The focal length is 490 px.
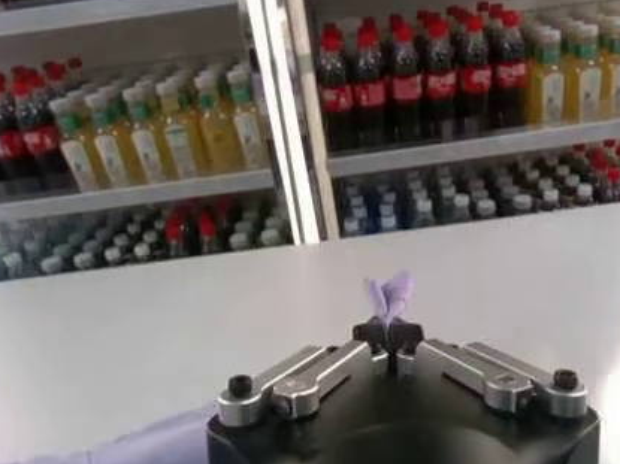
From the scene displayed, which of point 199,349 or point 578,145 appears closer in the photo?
point 199,349

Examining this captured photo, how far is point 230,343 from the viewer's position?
1.282 feet

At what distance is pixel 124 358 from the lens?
1.311 feet

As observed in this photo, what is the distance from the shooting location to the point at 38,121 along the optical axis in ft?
3.476

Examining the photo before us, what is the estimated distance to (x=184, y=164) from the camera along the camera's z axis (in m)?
1.067

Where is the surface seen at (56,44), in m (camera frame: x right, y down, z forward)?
(-0.642, -0.482, 1.328)

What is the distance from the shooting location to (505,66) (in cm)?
92.2

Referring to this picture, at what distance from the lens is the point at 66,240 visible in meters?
1.307

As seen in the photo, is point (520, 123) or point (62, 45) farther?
point (62, 45)

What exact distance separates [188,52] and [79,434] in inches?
45.67

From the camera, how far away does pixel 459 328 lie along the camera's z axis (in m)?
0.352

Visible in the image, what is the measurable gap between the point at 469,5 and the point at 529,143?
18.33 inches

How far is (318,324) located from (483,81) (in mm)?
747

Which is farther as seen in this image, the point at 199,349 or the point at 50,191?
the point at 50,191

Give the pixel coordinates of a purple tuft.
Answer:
[387,299]

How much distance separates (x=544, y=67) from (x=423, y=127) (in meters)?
0.267

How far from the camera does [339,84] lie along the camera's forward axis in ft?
3.186

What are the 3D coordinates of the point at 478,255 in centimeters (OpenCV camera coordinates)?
(15.7, 2.2, 44.0)
